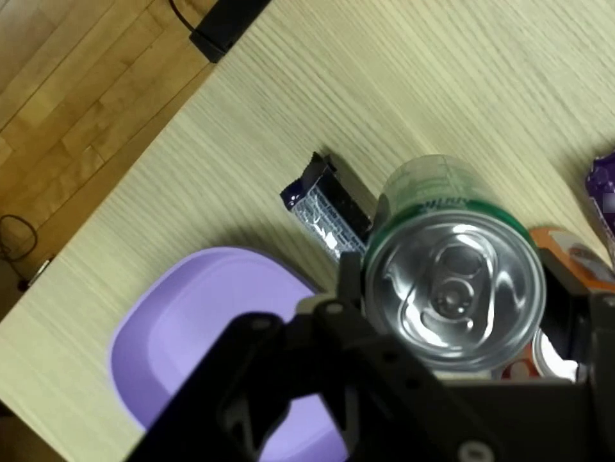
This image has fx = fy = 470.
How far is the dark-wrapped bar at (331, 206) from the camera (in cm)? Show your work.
Real size: about 3.8 cm
Endpoints: (302, 226), (350, 195)
Apparent size = sqrt((350 - 302)^2 + (226 - 195)^2) = 57 px
Distance = focal length * real size / apparent size = 470 * 3.8 / 57 = 31.3 cm
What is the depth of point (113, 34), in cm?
106.7
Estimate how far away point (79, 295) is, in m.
0.370
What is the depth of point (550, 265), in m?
0.149
